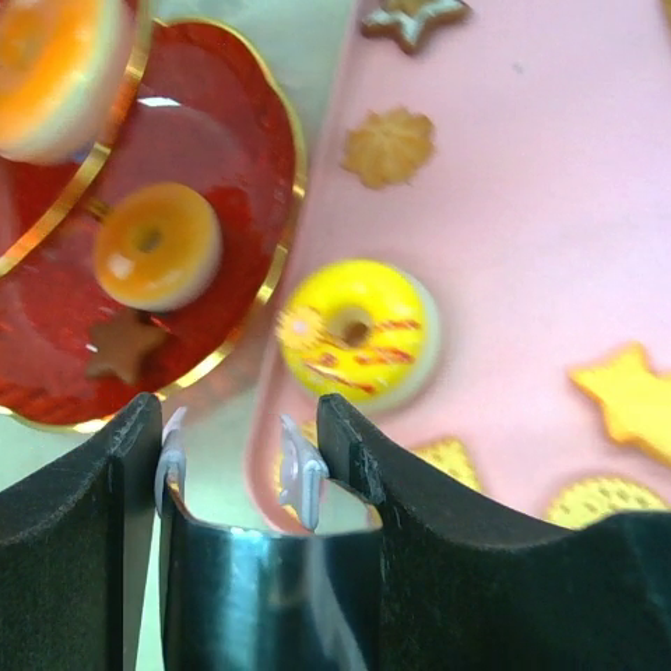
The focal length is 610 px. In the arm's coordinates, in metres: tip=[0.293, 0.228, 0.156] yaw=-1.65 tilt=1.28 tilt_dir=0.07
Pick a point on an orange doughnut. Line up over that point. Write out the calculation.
Orange doughnut: pixel (48, 83)
Going straight down, the gripper lands at: (380, 477)
Error right in the picture ~ -0.058 m
Error up in the picture ~ 0.108 m
Picture right, in the arm's axes = (cos(yaw), sin(yaw)) = (cos(-1.65), sin(-1.65)) = (-0.079, -0.997)
Picture up, in the arm's axes = (-sin(yaw), cos(yaw)) = (0.997, -0.079)
Move = error right * picture right + error up * picture up = -0.058 * (-0.079, -0.997) + 0.108 * (0.997, -0.079) = (0.112, 0.049) m
Goal = tip + move = (0.293, 0.228) + (0.112, 0.049) = (0.405, 0.277) m
Length of the move = sqrt(0.112**2 + 0.049**2) = 0.122 m
Lined up before the move (within 0.02 m)? 0.122 >= 0.02, so no
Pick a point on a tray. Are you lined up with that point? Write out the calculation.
Tray: pixel (603, 224)
Going straight down, the gripper lands at: (380, 477)
Error right in the picture ~ 0.103 m
Error up in the picture ~ 0.097 m
Picture right, in the arm's axes = (cos(yaw), sin(yaw)) = (cos(-1.65), sin(-1.65)) = (-0.079, -0.997)
Picture up, in the arm's axes = (-sin(yaw), cos(yaw)) = (0.997, -0.079)
Move = error right * picture right + error up * picture up = 0.103 * (-0.079, -0.997) + 0.097 * (0.997, -0.079) = (0.089, -0.110) m
Goal = tip + move = (0.293, 0.228) + (0.089, -0.110) = (0.382, 0.118) m
Length of the move = sqrt(0.089**2 + (-0.110)**2) = 0.141 m
Lined up (within 0.02 m)? 0.141 >= 0.02, so no
